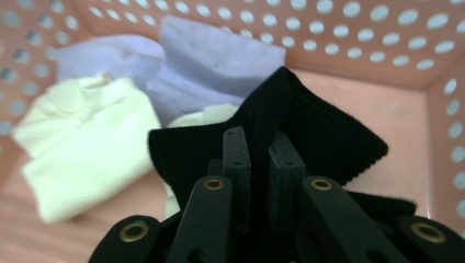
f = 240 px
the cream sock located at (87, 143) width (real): 3.3 in.
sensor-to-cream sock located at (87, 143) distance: 5.4 in.
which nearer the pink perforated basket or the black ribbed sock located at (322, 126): The black ribbed sock.
